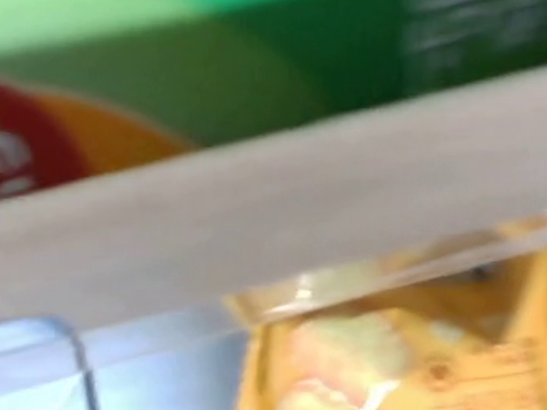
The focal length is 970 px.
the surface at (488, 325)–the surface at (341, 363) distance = 3 centimeters
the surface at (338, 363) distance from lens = 21 centimeters
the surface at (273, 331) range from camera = 22 centimeters
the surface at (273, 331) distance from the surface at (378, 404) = 3 centimeters
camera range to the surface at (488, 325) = 21 centimeters
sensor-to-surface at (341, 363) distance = 21 centimeters
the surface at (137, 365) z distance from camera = 24 centimeters
